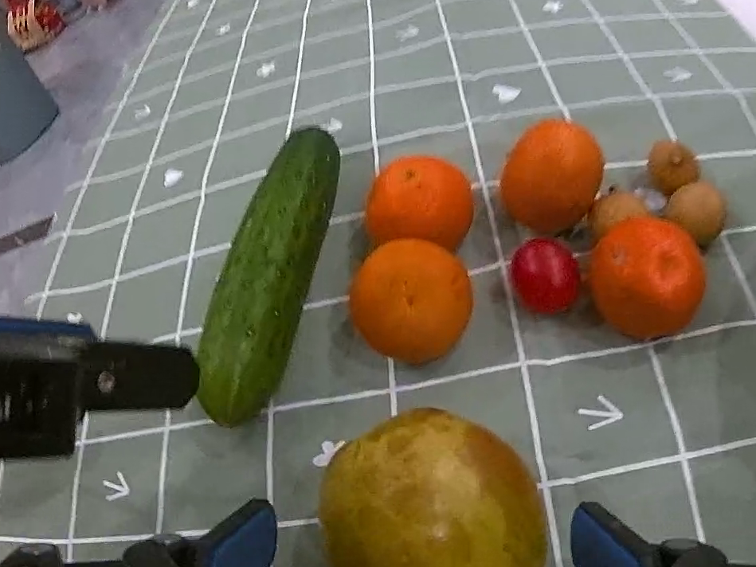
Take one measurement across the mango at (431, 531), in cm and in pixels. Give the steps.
Actual span ~ 5.8 cm
Edge pixels: (327, 557), (542, 504)
Span in the image = sqrt((542 - 327)**2 + (557 - 504)**2) = 221 px
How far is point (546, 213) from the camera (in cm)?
22.5
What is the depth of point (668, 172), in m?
0.23
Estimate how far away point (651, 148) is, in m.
0.26
